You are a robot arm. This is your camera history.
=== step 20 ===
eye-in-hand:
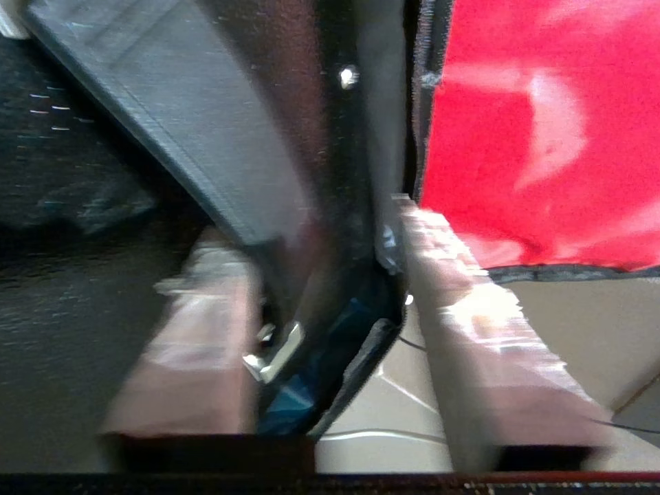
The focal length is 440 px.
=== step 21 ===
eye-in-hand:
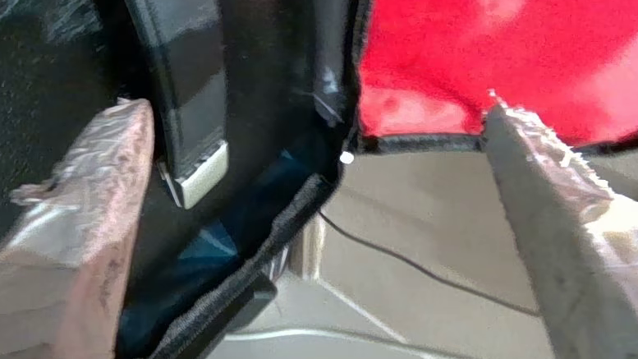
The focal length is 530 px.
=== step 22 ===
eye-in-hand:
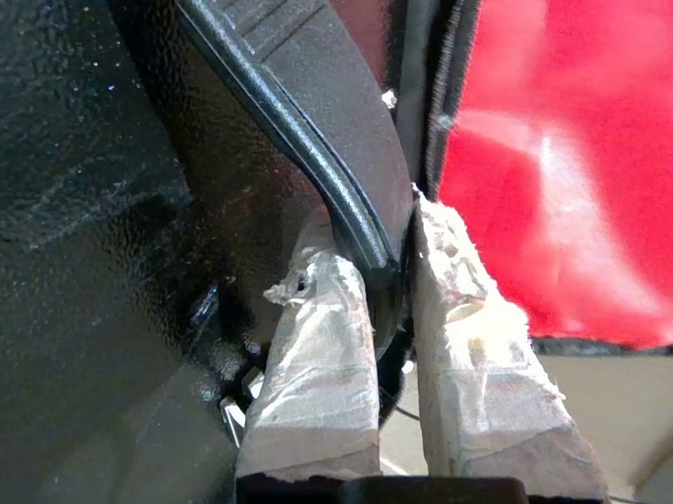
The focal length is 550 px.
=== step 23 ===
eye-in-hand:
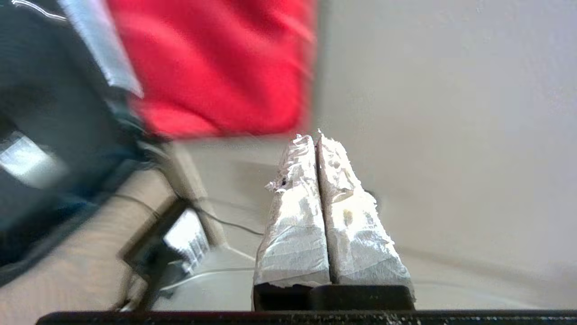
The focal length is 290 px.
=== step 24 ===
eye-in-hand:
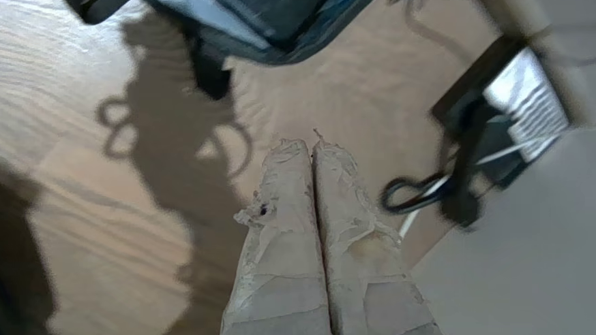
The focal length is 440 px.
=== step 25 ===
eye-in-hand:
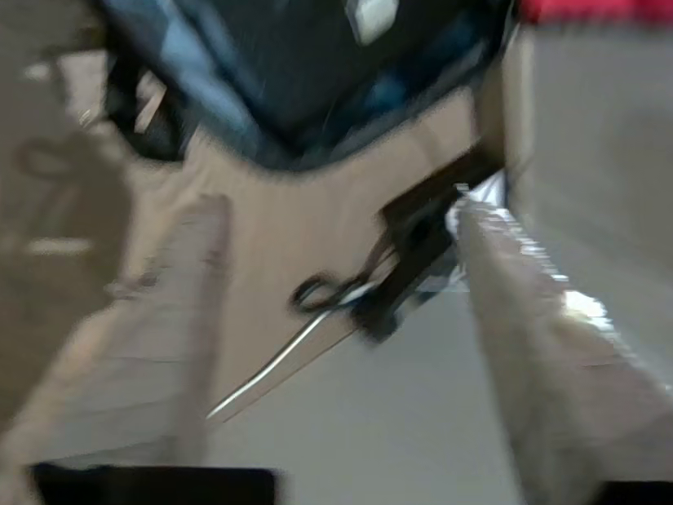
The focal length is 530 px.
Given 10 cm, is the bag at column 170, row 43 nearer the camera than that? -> No.
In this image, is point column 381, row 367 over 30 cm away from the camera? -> Yes.
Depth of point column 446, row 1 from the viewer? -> Around 31.9 cm.
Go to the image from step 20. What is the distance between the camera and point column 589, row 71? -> The depth is 18.5 cm.
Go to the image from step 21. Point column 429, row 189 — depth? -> About 47.6 cm.
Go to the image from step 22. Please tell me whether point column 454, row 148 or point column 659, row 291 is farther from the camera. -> Point column 659, row 291 is farther.
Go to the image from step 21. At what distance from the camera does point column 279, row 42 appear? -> Estimated at 21.6 cm.
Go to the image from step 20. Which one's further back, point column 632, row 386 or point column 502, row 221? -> I think point column 632, row 386.
